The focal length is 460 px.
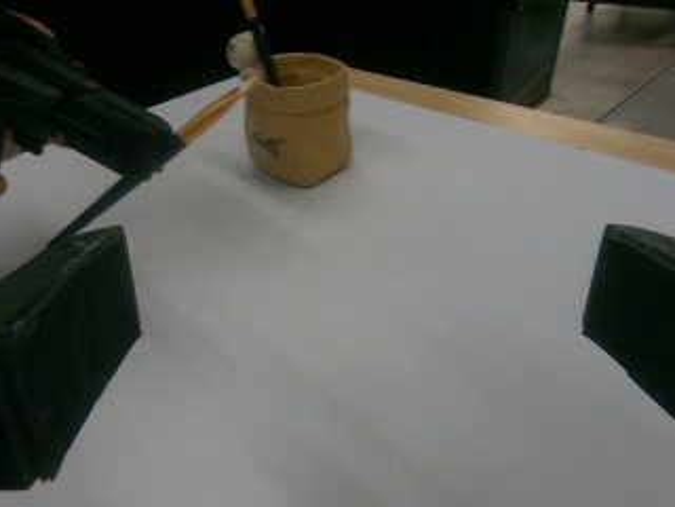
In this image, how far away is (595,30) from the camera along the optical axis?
3048 mm

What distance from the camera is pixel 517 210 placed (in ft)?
1.003

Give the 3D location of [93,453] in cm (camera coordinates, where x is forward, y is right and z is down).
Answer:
(19.0, -10.3, 8.4)

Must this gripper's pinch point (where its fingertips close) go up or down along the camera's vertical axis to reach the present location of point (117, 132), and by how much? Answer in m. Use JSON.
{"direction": "up", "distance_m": 0.058}

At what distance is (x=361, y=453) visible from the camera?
0.184 meters

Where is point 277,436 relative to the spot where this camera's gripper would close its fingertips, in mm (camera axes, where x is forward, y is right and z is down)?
(79, -32, 70)

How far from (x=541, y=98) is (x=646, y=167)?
186.8 centimetres

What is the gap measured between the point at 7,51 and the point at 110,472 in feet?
0.633

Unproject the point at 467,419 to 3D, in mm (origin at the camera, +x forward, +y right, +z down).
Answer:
(192, 54, 69)

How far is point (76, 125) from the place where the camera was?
190 millimetres

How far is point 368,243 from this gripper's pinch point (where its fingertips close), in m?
0.177

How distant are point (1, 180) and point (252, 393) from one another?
185mm

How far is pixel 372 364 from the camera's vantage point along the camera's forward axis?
217 mm

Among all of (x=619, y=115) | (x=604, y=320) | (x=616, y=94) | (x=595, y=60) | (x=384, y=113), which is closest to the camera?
(x=604, y=320)

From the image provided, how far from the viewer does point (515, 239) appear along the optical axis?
282 mm

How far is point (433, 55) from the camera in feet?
4.358

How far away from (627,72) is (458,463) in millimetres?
2883

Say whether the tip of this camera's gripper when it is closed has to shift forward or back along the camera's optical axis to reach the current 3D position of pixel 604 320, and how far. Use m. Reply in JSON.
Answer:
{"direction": "back", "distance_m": 0.029}

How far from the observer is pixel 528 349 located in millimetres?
218

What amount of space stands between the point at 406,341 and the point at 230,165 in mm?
231

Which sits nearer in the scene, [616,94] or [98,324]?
[98,324]

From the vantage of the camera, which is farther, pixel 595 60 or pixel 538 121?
pixel 595 60

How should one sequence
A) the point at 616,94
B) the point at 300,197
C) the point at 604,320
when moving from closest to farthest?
1. the point at 604,320
2. the point at 300,197
3. the point at 616,94

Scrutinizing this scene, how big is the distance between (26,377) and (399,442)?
155mm

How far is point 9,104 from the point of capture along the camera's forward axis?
179 millimetres

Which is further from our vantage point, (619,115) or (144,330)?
(619,115)

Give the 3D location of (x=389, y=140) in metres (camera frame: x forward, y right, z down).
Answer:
(0.400, 0.045, -0.098)
